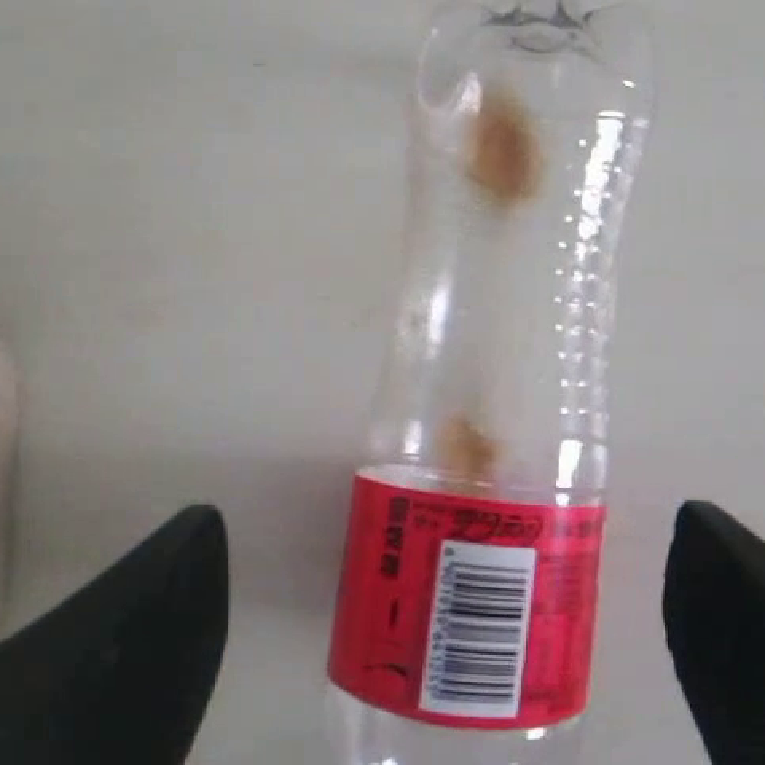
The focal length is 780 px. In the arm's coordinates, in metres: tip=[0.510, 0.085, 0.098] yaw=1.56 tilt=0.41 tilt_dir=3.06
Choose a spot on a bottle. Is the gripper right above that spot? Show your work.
Bottle: pixel (490, 478)
Where the gripper would land: (441, 512)
Error right in the picture ≈ 0.015 m
Error up in the picture ≈ 0.001 m
Picture right, in the arm's axes = (cos(yaw), sin(yaw)) = (cos(1.56), sin(1.56)) = (0.011, 1.000)
Picture up, in the arm's axes = (-sin(yaw), cos(yaw)) = (-1.000, 0.011)
Move = error right × picture right + error up × picture up = 0.015 × (0.011, 1.000) + 0.001 × (-1.000, 0.011) = (-0.001, 0.015) m
Target = tip + move = (0.510, 0.085) + (-0.001, 0.015) = (0.509, 0.100) m
Length of the move = √((-0.001)² + 0.015²) = 0.015 m
Lined up (within 0.02 m)? 0.015 < 0.02, so yes
